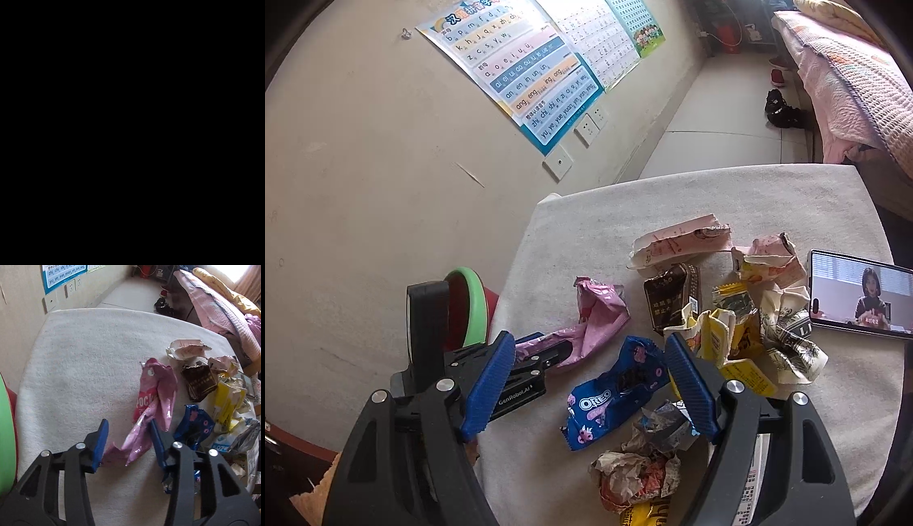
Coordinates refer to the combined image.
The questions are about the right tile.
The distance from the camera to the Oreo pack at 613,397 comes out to 21.5 cm.
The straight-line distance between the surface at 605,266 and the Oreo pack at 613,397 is 15.5 cm.
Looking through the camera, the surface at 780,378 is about 13.2 cm away.
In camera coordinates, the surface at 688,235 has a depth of 21.9 cm.
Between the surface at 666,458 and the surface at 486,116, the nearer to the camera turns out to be the surface at 666,458.
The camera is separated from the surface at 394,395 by 11.5 cm.
